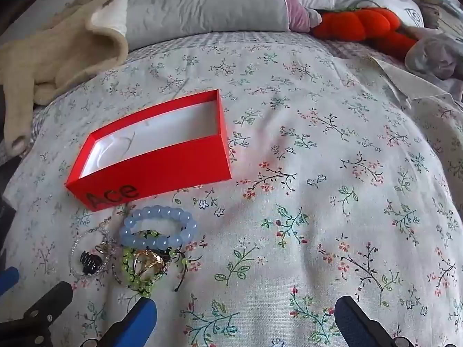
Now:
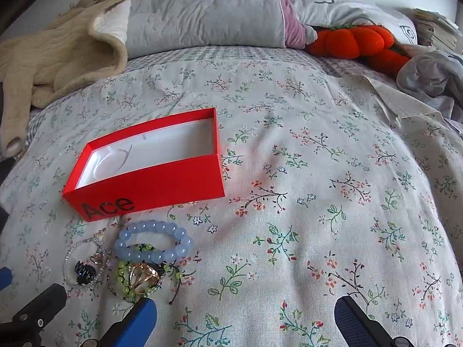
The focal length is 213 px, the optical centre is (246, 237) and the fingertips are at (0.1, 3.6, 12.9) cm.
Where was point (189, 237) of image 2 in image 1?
[195, 222]
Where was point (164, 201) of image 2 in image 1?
[168, 186]
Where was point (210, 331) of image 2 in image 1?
[217, 319]
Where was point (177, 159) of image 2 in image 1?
[181, 141]
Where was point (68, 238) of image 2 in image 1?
[74, 229]
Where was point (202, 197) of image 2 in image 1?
[208, 180]
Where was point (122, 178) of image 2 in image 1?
[125, 164]
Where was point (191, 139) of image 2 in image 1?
[195, 123]
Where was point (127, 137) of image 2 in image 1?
[130, 124]
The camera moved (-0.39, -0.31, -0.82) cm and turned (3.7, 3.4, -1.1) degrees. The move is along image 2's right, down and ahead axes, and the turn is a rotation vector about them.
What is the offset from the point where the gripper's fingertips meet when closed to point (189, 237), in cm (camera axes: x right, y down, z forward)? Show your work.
In image 1: (195, 222)
Lens distortion: small
Without the rotation = (195, 222) rotated by (-3.7, -3.4, 1.1) degrees = (182, 235)
Disparity in x = 182 - 189 = -7 px, too small to triangulate
Depth by eye ~ 19.4 cm
Right of the camera = (x - centre x) * depth / focal length = (189 - 246) * 19.4 / 213 = -5.2 cm
Down from the camera = (y - centre y) * depth / focal length = (237 - 237) * 19.4 / 213 = 0.0 cm
Offset = (right, down, depth) - fingertips = (-5.2, 0.0, 19.4) - (0.1, 3.6, 12.9) = (-5.3, -3.6, 6.5) cm
Between the fingers? no
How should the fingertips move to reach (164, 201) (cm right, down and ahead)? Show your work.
In image 1: (168, 186)
Lens distortion: small
Without the rotation = (168, 186) rotated by (-3.7, -3.4, 1.1) degrees = (155, 198)
Disparity in x = 155 - 164 = -9 px, too small to triangulate
Depth by eye ~ 20.6 cm
Right of the camera ~ -8.5 cm
Down from the camera ~ -3.7 cm
Offset = (right, down, depth) - fingertips = (-8.5, -3.7, 20.6) - (0.1, 3.6, 12.9) = (-8.6, -7.3, 7.7) cm
Between the fingers? no
